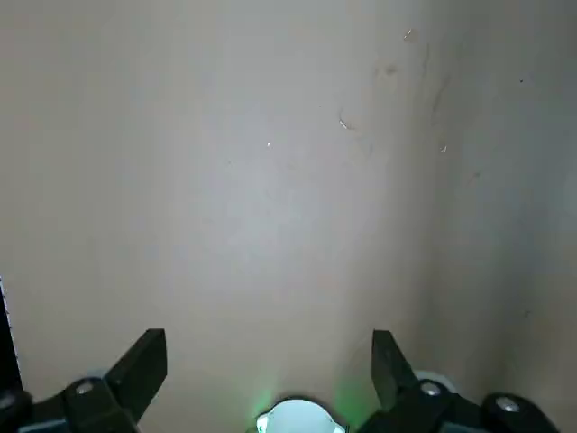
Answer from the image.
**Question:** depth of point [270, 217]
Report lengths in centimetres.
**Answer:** Approximately 62.9 centimetres.

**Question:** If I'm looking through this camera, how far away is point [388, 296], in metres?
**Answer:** Approximately 0.643 metres.

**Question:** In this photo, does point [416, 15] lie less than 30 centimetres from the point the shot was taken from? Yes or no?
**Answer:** No.

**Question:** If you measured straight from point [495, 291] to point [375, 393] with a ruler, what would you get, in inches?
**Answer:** Approximately 12.2 inches.

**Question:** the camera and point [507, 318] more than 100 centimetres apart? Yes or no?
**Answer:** No.

